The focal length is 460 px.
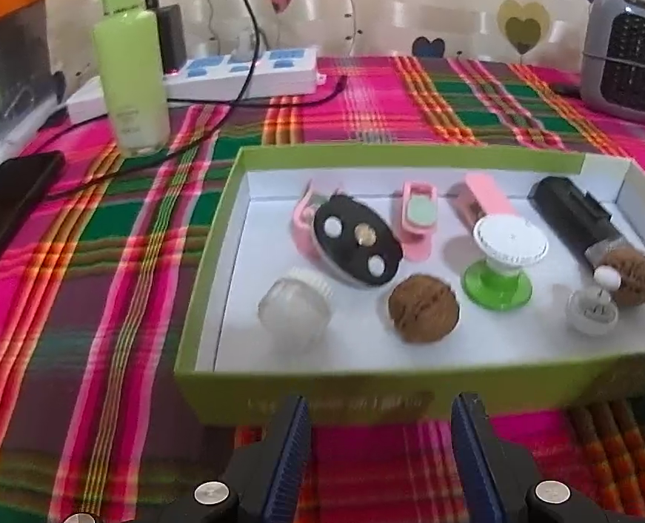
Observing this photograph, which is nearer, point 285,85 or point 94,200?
point 94,200

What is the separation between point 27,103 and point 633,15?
26.23 inches

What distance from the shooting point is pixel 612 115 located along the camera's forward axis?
1.242ft

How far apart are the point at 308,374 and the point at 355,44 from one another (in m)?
0.480

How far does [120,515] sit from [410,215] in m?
0.179

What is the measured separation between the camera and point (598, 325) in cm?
17.0

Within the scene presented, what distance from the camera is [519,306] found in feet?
0.631

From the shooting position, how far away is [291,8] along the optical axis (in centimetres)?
47.7

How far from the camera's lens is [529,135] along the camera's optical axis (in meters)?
0.329

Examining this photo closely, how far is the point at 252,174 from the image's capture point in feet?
0.825

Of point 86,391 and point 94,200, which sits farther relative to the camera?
point 94,200

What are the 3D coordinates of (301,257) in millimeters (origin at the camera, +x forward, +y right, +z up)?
(226, -11, 2)

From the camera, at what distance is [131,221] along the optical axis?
0.860 ft

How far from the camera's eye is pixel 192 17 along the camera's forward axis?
0.495 metres

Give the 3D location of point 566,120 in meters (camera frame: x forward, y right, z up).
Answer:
(0.364, 0.221, 0.134)

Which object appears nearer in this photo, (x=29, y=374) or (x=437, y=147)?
(x=29, y=374)

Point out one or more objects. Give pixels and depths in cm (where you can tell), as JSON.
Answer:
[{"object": "walnut", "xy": [423, 307], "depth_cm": 17.0}, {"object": "green-rimmed tray", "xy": [306, 401]}, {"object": "white knob", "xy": [592, 311], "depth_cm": 17.2}]

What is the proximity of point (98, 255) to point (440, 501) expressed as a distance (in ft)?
0.708
